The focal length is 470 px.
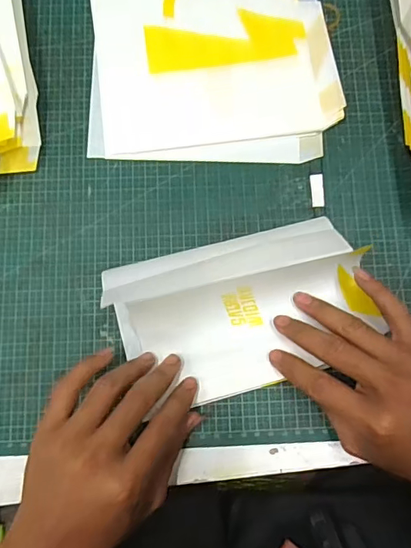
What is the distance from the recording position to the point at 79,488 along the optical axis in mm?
277

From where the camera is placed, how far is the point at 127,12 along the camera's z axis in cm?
40.6

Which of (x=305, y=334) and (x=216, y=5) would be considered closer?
(x=305, y=334)

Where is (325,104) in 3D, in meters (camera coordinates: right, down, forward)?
(0.099, -0.139, 0.382)

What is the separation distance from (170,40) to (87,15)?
7.8 cm

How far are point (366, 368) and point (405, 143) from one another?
0.193 metres

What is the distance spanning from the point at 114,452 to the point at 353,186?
26.8 centimetres

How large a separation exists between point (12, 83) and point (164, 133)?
12.0 cm

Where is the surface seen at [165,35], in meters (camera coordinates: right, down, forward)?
(-0.034, -0.203, 0.399)

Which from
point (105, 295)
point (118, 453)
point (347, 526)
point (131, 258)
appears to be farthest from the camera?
point (347, 526)

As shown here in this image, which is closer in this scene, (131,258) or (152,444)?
(152,444)

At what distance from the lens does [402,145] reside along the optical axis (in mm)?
381

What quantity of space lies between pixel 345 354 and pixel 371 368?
0.058 ft

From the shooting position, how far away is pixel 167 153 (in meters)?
0.387

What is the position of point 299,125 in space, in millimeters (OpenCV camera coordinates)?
(78, -123, 386)

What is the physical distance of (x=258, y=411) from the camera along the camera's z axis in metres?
0.347

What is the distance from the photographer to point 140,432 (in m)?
0.301

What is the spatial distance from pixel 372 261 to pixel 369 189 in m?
0.060

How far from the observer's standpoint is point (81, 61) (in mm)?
400

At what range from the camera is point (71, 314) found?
0.361 meters

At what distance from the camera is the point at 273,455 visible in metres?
0.346

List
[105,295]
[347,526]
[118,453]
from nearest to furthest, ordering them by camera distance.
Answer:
[118,453] < [105,295] < [347,526]

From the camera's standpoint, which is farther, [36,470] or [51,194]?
[51,194]
